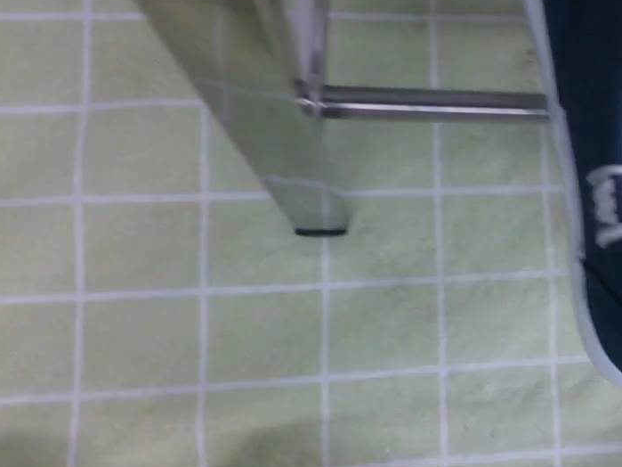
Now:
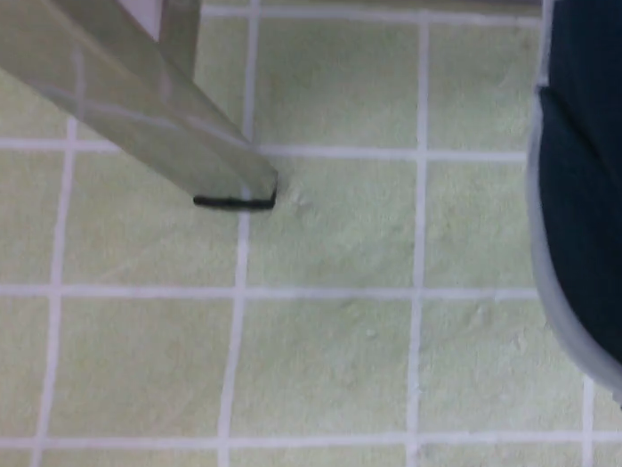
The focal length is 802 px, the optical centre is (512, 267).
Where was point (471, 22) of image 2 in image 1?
hidden
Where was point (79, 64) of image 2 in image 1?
[304, 168]
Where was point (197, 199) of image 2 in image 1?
[296, 230]
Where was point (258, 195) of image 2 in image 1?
[335, 226]
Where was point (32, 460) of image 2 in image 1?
[199, 398]
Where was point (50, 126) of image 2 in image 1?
[190, 184]
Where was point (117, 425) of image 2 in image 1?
[254, 374]
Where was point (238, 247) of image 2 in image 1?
[322, 258]
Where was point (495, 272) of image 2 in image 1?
[487, 262]
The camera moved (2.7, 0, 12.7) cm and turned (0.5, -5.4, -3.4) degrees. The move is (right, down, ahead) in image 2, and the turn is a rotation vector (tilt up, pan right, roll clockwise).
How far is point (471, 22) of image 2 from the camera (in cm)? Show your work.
Match in image 1: hidden, so can't triangulate
Estimated depth ≈ 23.5 cm
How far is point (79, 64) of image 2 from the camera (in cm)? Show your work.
Match in image 1: (304, 168)
Lens distortion: small
Without the rotation = (304, 168) rotated by (-0.5, 5.4, 3.4) degrees = (389, 167)
Disparity in x = 389 − 79 = 310 px
Pixels from centre = 389 − 512 = -123 px
Depth = (focal length × move right − pixels from centre × move ahead) ÷ disparity = (802 × 2.7 − (-123) × 12.7) ÷ 310 = (2165.4 − (-1562.1)) ÷ 310 = 3727.5 ÷ 310 = 12.0 cm
